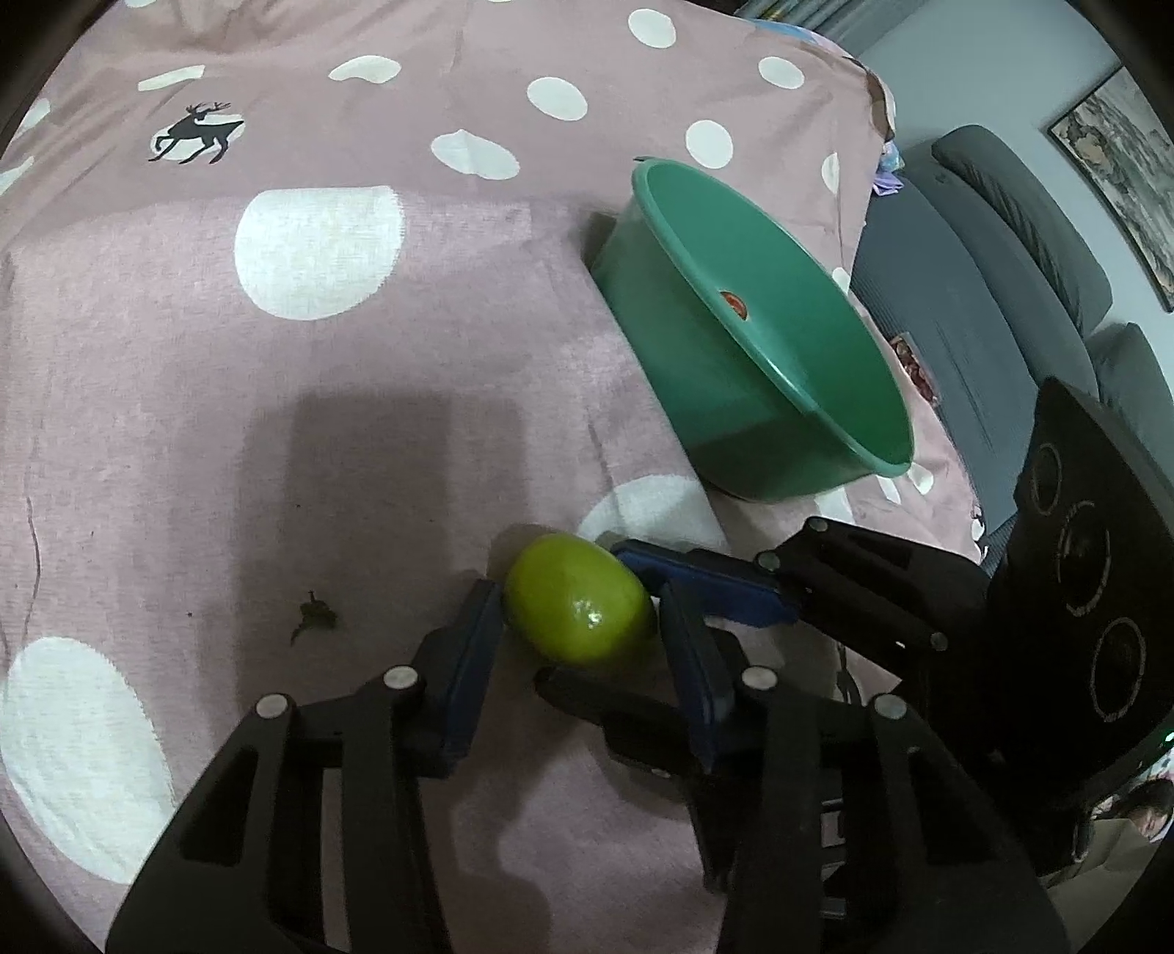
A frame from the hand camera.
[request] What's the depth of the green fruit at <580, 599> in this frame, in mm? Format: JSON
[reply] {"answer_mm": 108}
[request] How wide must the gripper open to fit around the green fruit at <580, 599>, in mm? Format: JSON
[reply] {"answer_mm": 41}
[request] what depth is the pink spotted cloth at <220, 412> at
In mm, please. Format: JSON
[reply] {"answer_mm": 103}
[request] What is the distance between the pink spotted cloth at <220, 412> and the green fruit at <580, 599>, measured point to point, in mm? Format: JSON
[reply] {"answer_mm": 122}
